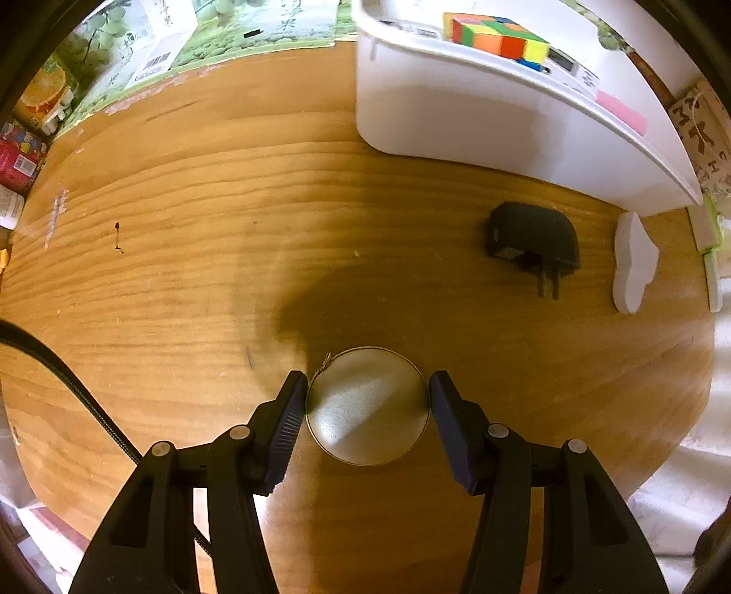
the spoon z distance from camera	not in this picture
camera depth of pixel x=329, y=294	0.136 meters
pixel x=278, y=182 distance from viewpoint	0.138 meters
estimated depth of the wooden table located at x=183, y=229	0.130 meters
